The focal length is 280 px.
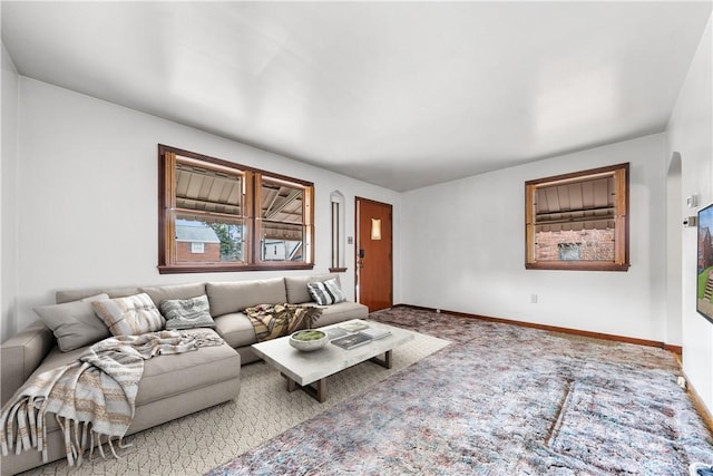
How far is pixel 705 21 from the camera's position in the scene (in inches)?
67.4

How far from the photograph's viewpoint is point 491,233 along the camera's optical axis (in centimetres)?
481

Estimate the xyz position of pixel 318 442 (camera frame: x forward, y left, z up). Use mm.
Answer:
(1718, 238, -1265)

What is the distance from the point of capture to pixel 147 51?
6.48ft

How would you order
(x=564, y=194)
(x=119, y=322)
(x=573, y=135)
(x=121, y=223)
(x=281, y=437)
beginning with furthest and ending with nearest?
(x=564, y=194) > (x=573, y=135) > (x=121, y=223) > (x=119, y=322) > (x=281, y=437)

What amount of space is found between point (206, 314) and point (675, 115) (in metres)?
5.04

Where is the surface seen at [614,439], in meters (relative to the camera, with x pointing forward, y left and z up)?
(1.74, -1.62, -1.27)

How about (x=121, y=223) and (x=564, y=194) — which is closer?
(x=121, y=223)

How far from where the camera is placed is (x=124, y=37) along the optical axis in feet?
6.04

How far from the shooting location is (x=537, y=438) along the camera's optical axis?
1.75m

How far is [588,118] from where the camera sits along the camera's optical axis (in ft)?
9.72

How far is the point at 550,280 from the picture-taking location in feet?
13.7

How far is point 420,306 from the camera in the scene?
5844mm

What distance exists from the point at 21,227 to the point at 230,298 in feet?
5.83

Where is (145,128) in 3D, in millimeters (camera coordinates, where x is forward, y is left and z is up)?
(2912, 2220, 1148)

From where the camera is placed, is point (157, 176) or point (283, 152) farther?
point (283, 152)

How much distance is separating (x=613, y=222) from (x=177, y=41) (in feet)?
16.8

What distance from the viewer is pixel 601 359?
9.82 ft

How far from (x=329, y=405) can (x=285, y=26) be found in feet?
8.73

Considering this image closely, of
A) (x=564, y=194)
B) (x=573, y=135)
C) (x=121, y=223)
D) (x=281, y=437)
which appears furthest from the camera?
(x=564, y=194)

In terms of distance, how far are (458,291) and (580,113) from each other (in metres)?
3.33

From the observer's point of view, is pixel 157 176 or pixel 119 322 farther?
pixel 157 176

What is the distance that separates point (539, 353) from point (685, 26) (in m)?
3.03
